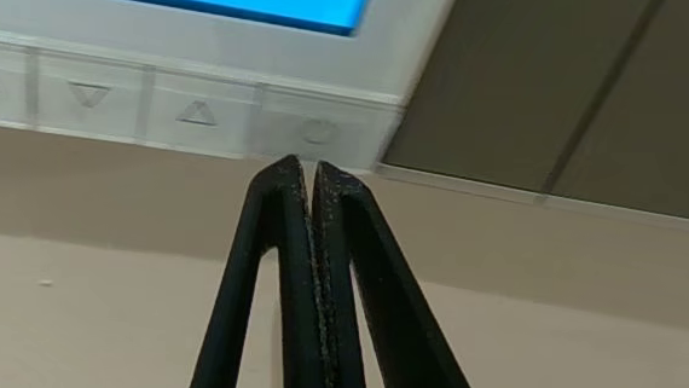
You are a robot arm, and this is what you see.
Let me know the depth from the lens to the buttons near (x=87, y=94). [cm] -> Somewhere near 10.8 cm.
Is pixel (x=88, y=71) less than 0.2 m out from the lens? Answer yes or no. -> yes
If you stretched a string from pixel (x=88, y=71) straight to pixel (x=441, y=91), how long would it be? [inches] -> It comes to 2.0 in.
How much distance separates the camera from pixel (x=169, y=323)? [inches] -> The depth is 6.9 in.
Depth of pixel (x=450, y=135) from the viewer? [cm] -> The camera is 12.2 cm from pixel (x=450, y=135).
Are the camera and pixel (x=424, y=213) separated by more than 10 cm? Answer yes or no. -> yes
